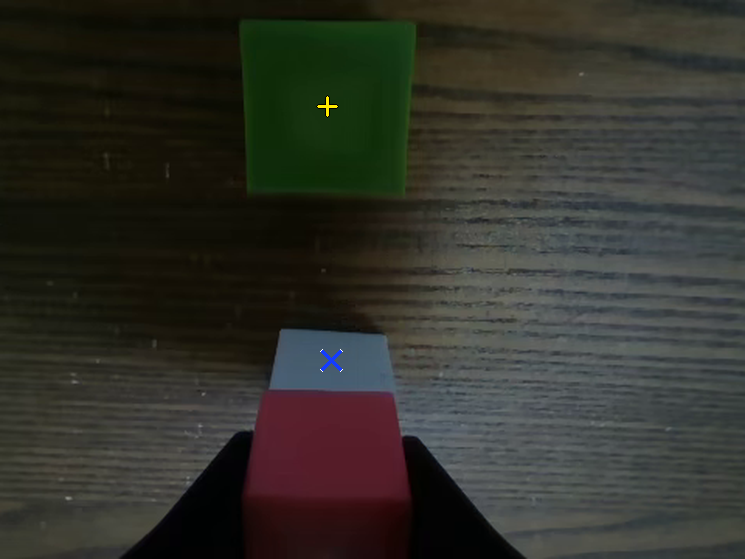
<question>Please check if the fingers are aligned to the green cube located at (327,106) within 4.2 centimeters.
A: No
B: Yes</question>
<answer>A</answer>
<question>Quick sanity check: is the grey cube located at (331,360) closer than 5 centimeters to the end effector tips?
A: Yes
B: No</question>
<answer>A</answer>
